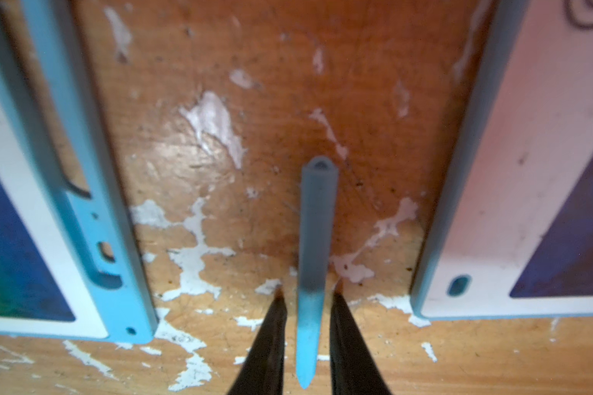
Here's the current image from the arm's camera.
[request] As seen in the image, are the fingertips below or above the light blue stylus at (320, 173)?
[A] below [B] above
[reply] [A] below
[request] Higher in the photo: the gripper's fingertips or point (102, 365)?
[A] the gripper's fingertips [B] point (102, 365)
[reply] [A] the gripper's fingertips
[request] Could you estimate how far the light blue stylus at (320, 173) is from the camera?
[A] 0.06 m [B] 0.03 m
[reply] [A] 0.06 m
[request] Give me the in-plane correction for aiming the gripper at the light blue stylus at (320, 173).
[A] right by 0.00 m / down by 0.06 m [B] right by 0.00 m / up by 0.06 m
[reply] [B] right by 0.00 m / up by 0.06 m
